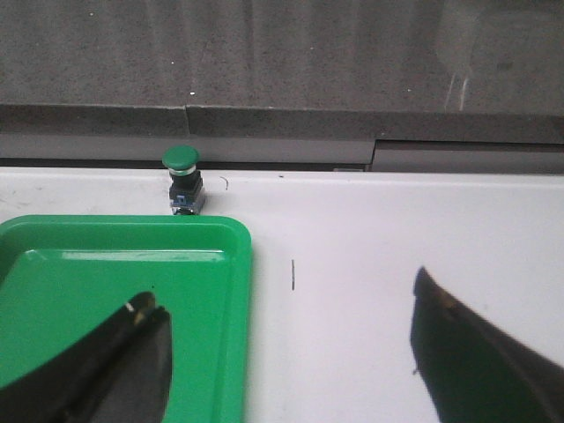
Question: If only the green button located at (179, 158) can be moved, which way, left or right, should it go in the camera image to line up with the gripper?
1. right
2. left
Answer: 1. right

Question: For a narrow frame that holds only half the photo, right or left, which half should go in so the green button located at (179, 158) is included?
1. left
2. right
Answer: 1. left

